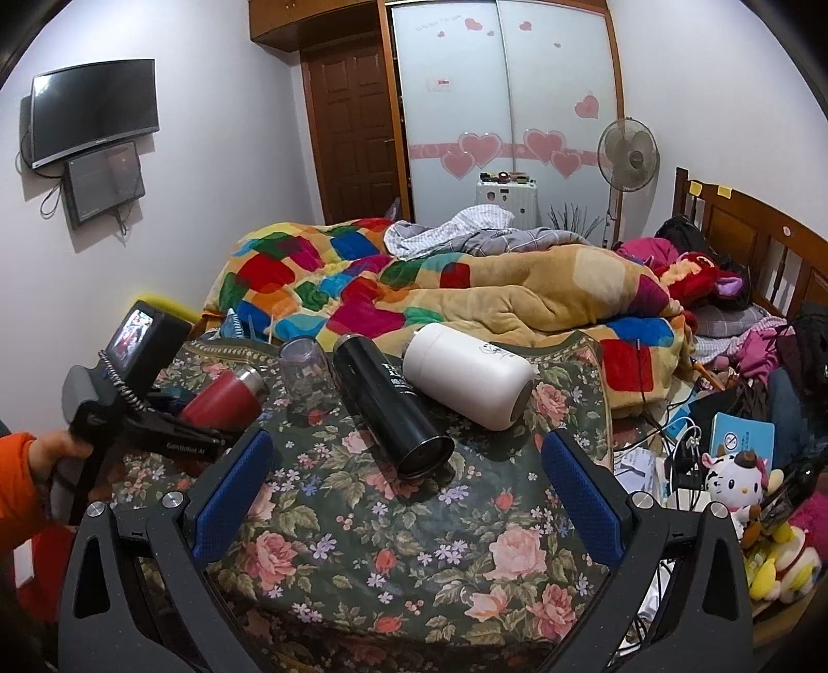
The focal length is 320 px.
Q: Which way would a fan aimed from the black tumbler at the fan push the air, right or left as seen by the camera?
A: Right.
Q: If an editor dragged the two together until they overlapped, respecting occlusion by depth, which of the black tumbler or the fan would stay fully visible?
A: The black tumbler.
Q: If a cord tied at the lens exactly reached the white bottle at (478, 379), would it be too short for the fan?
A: Yes.
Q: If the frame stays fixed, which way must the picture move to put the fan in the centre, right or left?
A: Left.
